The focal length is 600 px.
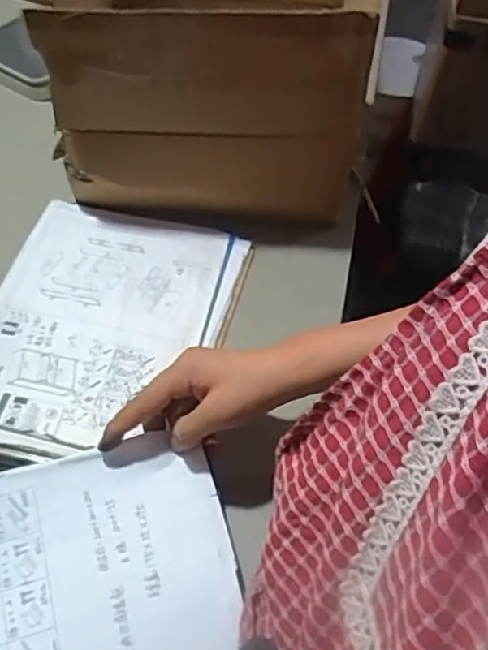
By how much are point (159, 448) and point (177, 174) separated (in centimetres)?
29.4

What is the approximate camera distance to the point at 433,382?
0.230 meters

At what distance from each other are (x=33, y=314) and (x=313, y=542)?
0.399 meters

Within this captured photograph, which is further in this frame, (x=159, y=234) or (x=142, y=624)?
(x=159, y=234)

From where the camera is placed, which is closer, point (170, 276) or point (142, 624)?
point (142, 624)

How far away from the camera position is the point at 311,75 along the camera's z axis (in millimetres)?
554

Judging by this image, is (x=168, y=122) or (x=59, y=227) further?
(x=59, y=227)

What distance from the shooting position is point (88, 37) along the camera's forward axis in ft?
1.708

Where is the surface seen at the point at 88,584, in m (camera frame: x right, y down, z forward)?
(-0.115, 0.192, 0.445)

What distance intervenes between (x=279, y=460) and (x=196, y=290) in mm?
322

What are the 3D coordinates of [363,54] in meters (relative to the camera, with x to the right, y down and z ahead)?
(0.106, -0.242, 0.535)

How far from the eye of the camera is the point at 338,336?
472 millimetres

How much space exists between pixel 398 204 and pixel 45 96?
2.060ft

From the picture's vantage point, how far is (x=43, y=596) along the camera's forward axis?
1.447 feet

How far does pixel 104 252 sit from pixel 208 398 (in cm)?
26.5

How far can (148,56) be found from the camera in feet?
1.735

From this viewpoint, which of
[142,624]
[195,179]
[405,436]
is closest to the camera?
[405,436]

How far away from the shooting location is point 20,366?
1.813ft

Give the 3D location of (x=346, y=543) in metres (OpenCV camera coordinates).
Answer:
(0.043, 0.092, 0.255)

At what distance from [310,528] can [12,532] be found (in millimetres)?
276

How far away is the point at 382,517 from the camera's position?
0.802ft

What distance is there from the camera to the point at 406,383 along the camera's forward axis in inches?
9.53

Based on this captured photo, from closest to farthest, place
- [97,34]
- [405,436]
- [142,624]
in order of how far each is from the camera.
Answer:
1. [405,436]
2. [142,624]
3. [97,34]
